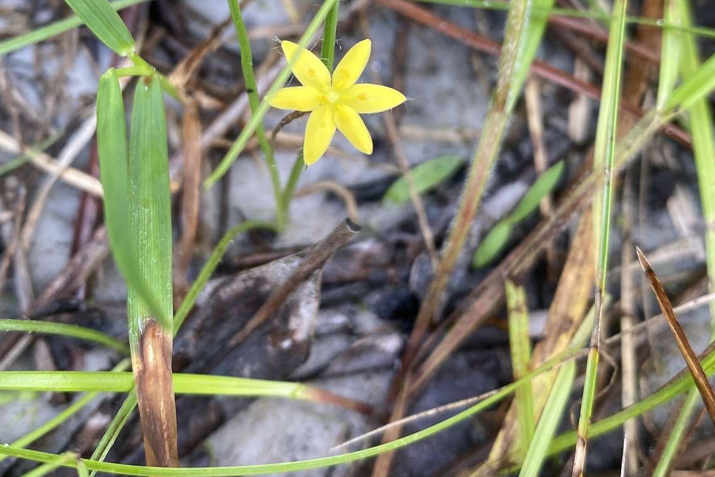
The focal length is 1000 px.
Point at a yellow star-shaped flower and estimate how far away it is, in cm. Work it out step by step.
Position in the image: (334, 99)
Opposite edges: (282, 49), (386, 111)
Span in pixels = sqrt((386 - 282)^2 + (111 - 49)^2) = 121 px
Real span ≈ 1.7 cm
Depth = focal length * real span / span in pixels = 1000 * 1.7 / 121 = 14.0 cm
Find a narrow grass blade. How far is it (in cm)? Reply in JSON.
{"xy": [156, 301], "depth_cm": 12.7}
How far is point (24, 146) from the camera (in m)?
0.192
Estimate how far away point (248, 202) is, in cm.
19.1
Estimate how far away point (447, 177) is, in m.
0.193
